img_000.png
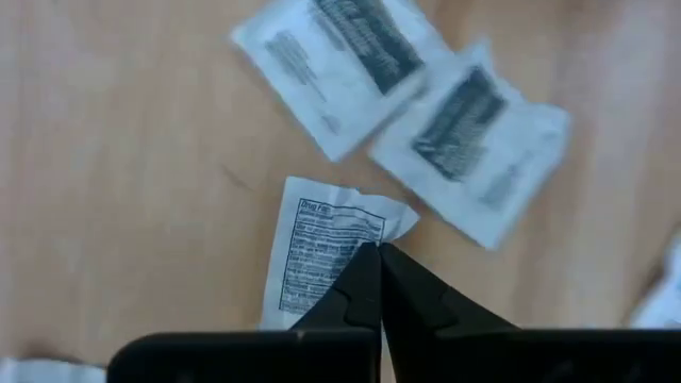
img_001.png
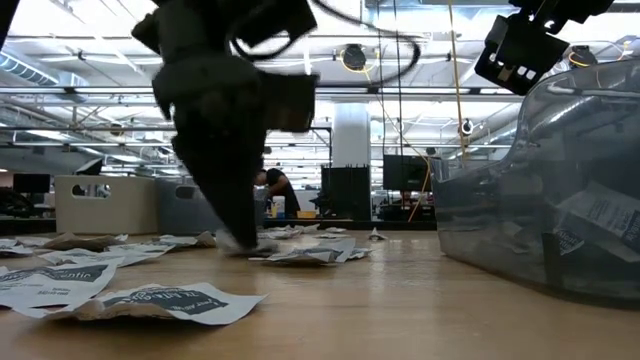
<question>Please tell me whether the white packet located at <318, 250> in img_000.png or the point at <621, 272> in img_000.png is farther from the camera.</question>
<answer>The point at <621, 272> in img_000.png</answer>
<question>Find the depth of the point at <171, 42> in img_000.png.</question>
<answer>100mm</answer>
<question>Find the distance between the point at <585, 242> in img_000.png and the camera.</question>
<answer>127mm</answer>
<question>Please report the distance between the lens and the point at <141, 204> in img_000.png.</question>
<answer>100mm</answer>
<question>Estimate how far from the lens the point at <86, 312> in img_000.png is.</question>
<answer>98mm</answer>
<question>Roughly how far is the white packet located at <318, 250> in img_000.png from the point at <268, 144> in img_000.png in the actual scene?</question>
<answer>36mm</answer>
